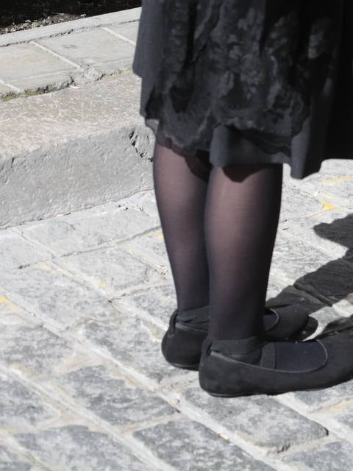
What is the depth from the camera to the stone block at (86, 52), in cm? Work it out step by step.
Edges: (37, 43), (133, 47)
Real size across the line of sight ≈ 26.6 cm
Apparent size = √((133 − 37)² + (47 − 43)²) = 96 px
Focal length ≈ 2760 px
Distance from the camera = focal length × real size ÷ apparent size = 2760 × 26.6 ÷ 96 = 764.8 cm
